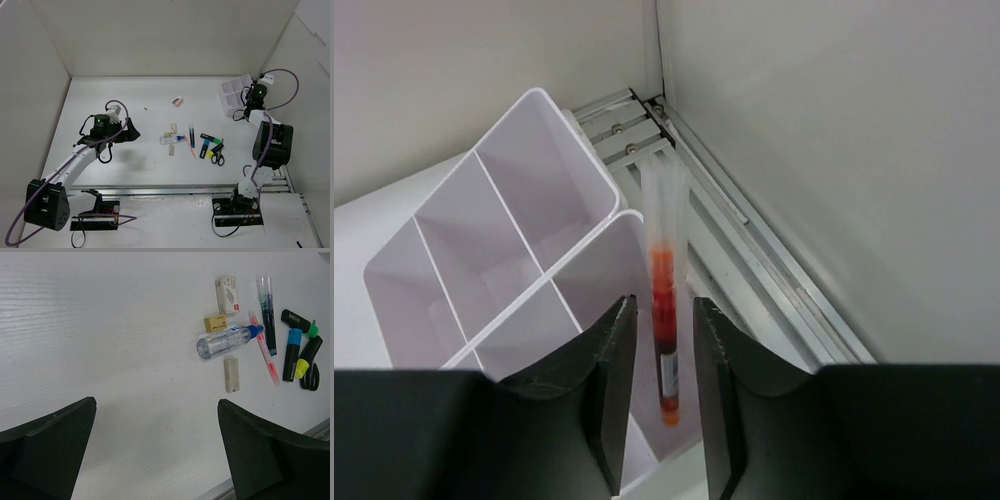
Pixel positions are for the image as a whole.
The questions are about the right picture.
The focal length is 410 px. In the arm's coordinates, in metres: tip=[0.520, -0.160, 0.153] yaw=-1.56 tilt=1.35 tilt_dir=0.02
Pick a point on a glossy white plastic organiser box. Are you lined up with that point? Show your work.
Glossy white plastic organiser box: pixel (562, 177)
Where the gripper would land if lowered straight down: (671, 386)
Gap right in the picture ≈ -0.072 m
Gap up in the picture ≈ 0.122 m
Picture right, in the arm's axes = (cos(yaw), sin(yaw)) = (cos(-1.56), sin(-1.56)) = (0.011, -1.000)
Picture up, in the arm's axes = (-sin(yaw), cos(yaw)) = (1.000, 0.011)
Move = gap right × picture right + gap up × picture up = -0.072 × (0.011, -1.000) + 0.122 × (1.000, 0.011) = (0.121, 0.073) m
New position = tip + move = (0.520, -0.160) + (0.121, 0.073) = (0.641, -0.087) m
Length of the move = √(0.121² + 0.073²) = 0.141 m
Lined up (within 0.02 m)? 0.141 ≥ 0.02, so no
